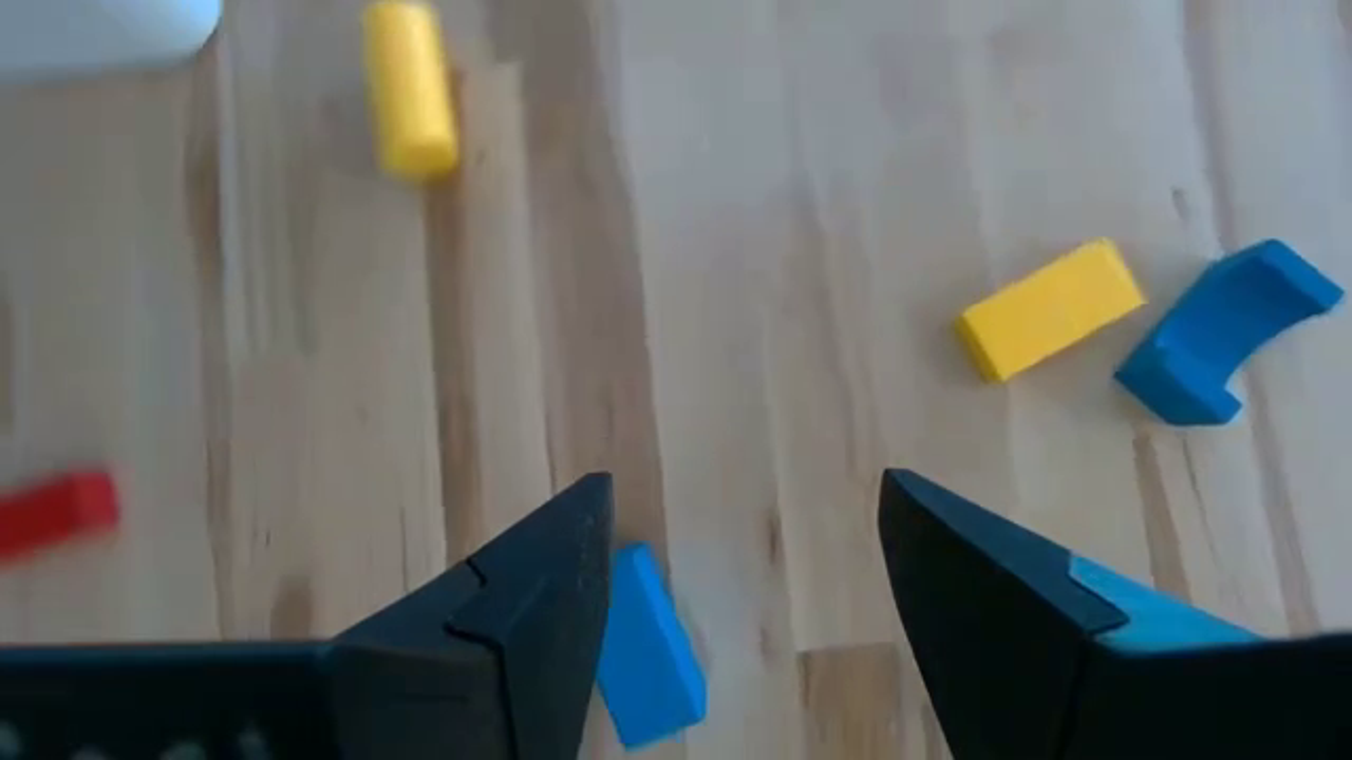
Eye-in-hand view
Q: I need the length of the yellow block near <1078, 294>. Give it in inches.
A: 2.5 inches
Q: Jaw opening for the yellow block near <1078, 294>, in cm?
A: 2.9 centimetres
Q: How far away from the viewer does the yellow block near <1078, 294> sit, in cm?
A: 25.0 centimetres
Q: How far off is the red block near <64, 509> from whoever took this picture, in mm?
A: 268 millimetres
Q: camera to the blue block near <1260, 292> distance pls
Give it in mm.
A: 239 millimetres
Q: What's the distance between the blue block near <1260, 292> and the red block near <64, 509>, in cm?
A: 45.7 centimetres
